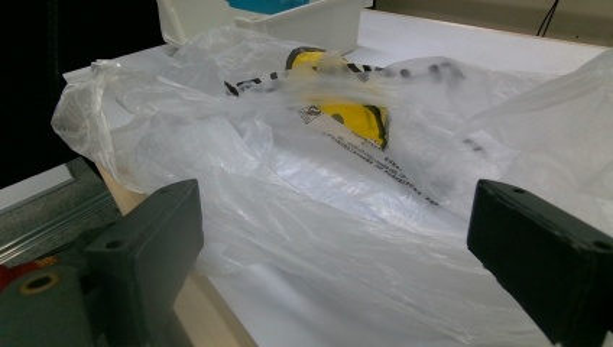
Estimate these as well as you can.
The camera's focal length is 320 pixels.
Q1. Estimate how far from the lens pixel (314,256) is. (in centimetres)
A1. 19.5 cm.

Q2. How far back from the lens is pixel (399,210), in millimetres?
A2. 214 mm.

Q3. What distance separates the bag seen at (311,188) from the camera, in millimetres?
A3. 234 mm.

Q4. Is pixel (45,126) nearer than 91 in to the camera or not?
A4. Yes.

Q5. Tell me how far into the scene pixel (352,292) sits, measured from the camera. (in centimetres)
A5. 17.6 cm.

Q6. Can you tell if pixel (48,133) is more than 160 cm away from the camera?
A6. No.

